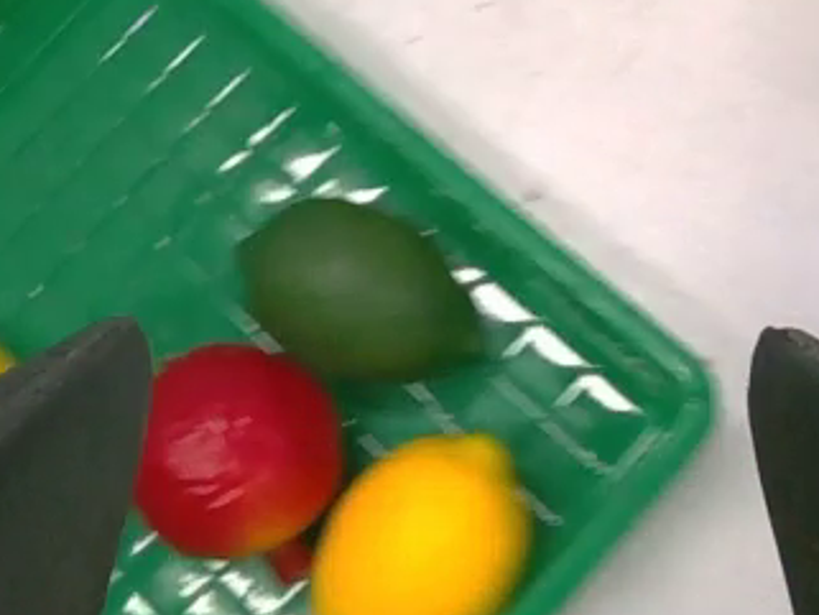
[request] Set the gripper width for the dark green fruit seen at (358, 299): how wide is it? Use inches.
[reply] 3.0 inches
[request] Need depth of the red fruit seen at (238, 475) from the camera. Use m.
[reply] 0.365 meters
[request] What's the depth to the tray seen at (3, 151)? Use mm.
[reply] 485 millimeters
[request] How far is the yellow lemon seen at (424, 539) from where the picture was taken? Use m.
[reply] 0.355 meters
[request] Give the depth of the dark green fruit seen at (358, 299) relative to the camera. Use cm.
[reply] 38.2 centimeters
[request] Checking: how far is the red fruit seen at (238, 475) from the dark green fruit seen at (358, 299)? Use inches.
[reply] 2.8 inches
